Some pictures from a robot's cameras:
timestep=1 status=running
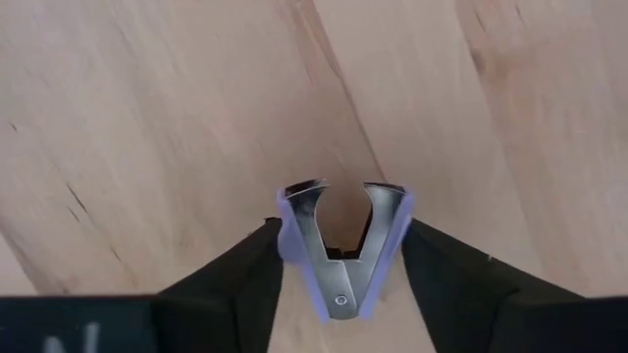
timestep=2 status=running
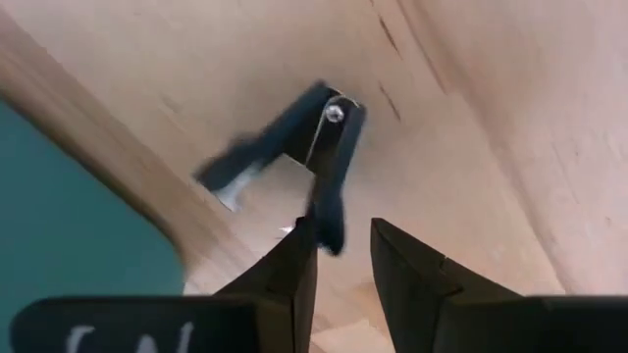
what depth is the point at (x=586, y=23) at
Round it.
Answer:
about 9 centimeters
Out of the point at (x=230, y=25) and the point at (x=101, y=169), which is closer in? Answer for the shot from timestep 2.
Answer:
the point at (x=230, y=25)
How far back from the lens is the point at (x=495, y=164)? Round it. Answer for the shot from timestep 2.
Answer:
about 11 centimeters
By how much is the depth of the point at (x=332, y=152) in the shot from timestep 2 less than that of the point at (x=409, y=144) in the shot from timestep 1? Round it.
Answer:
2 centimeters
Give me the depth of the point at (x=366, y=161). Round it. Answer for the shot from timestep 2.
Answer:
about 12 centimeters
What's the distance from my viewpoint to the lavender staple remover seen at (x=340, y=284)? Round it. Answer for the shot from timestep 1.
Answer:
about 11 centimeters
